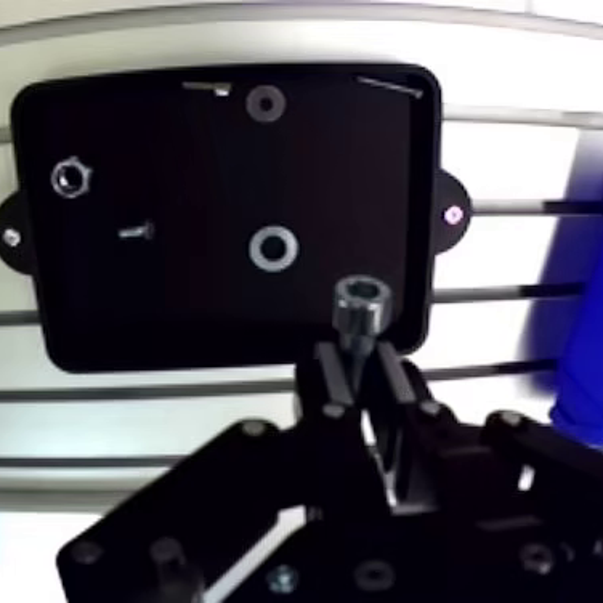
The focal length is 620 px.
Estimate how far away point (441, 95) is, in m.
0.265
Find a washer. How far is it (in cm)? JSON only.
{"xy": [275, 249], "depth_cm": 30.4}
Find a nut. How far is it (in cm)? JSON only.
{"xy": [69, 175], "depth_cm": 28.0}
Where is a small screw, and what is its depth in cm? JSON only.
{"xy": [137, 233], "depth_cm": 29.3}
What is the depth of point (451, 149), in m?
0.291
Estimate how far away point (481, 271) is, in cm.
31.9
